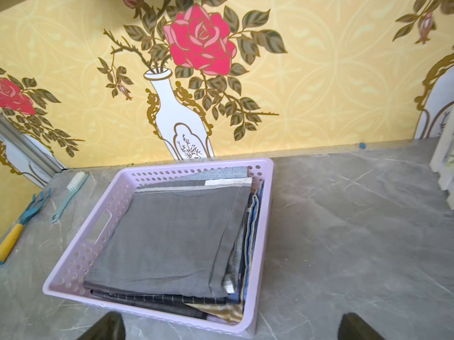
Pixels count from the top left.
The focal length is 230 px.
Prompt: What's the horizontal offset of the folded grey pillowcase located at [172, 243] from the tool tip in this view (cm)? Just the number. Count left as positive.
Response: 9.0

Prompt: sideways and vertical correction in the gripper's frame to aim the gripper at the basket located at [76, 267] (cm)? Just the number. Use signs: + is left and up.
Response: [26.5, -20.2]

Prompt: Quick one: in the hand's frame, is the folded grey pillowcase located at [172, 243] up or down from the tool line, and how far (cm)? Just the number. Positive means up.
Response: -14.7

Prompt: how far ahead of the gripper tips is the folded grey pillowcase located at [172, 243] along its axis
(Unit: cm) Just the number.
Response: 23.7

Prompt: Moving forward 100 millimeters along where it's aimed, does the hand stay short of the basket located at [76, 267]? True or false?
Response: True

